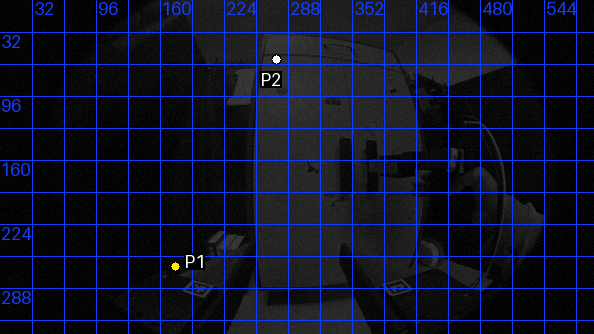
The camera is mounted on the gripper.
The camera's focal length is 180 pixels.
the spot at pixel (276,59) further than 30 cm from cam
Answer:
Yes
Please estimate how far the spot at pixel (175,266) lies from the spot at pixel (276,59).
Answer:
99.7 cm
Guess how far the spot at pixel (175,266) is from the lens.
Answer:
49.9 cm
